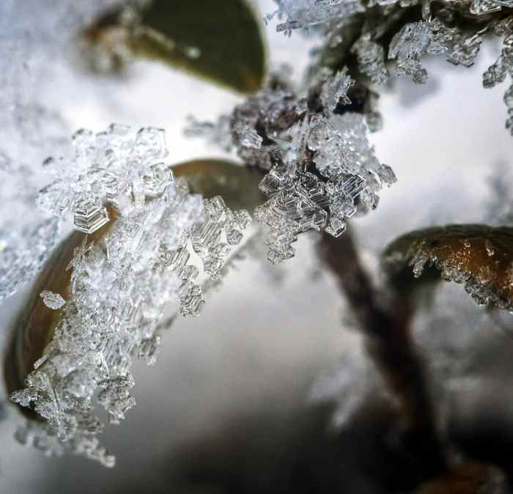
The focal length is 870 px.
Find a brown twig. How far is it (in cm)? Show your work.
Pixel: (390, 352)
Edges: (341, 236), (440, 471)
Apparent size = sqrt((440 - 341)**2 + (471 - 236)**2) = 255 px
Real size ~ 1.3 cm
Distance = focal length * real size / apparent size = 870 * 1.3 / 255 = 4.4 cm
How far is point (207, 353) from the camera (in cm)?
5.6
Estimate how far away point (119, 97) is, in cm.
5.3
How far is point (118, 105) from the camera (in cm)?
5.3
